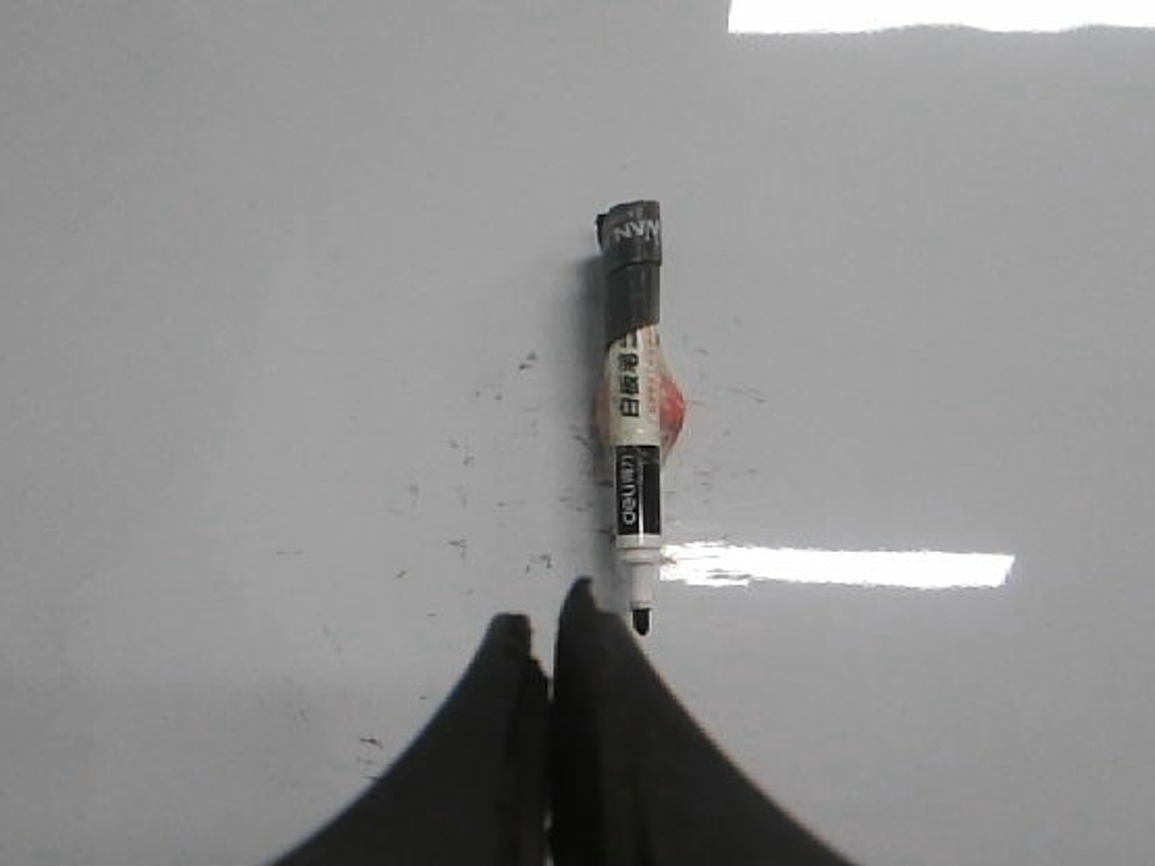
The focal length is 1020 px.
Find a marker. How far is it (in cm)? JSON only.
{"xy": [631, 227], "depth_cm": 32.6}
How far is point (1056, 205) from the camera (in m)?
0.354
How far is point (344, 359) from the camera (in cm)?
35.1
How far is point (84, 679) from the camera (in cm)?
33.5
